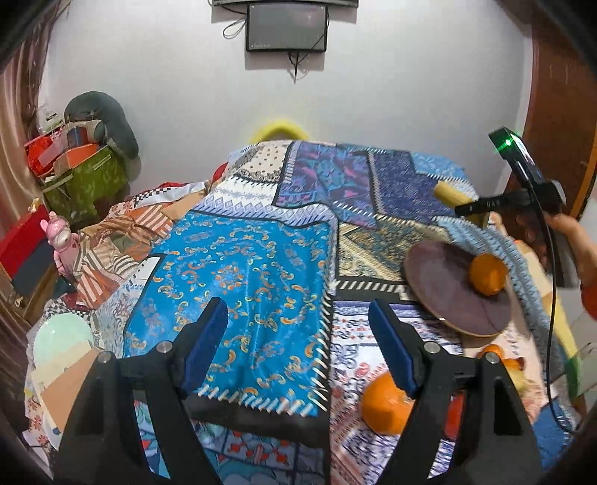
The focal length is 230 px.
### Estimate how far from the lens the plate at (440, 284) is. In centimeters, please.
Approximately 27.6 centimeters.

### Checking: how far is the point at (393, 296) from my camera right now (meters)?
About 0.261 meters.

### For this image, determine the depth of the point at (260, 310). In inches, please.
Depth: 8.6 inches.

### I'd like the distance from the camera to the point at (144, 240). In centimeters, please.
Somewhere near 56.4 centimeters.

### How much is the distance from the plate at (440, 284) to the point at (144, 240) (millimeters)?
approx 720 millimeters

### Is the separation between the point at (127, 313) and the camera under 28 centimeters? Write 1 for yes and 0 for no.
1

